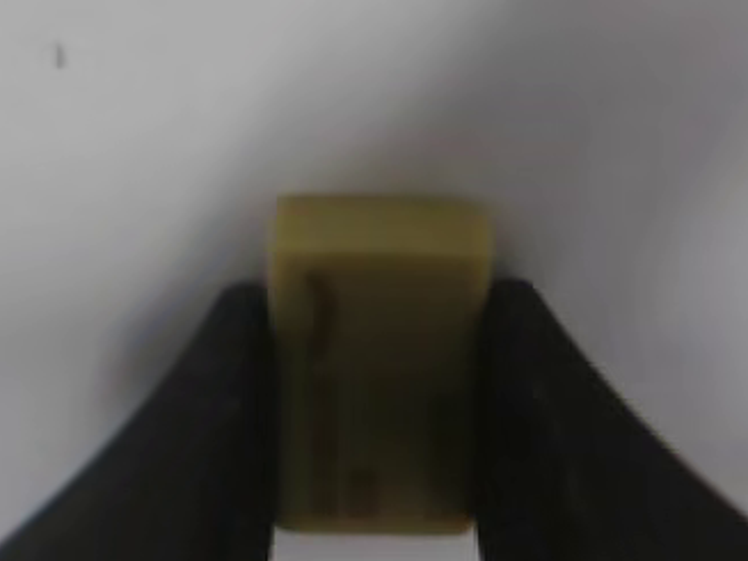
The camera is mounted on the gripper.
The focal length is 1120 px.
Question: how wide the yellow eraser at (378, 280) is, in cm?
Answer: 1.9 centimetres.

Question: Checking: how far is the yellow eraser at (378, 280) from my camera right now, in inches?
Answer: 4.1 inches.

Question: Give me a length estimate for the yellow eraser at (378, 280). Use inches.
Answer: 1.3 inches.

